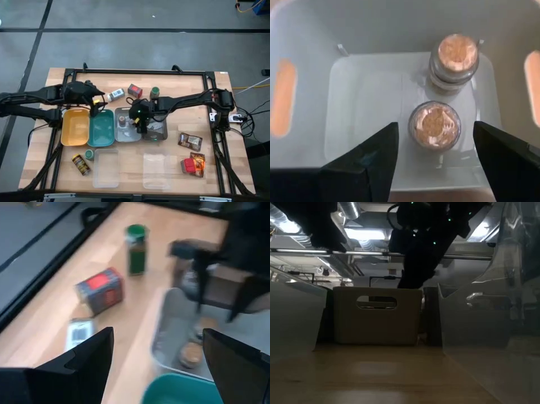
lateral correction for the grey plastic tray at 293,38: left
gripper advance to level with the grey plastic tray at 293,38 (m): 0.052
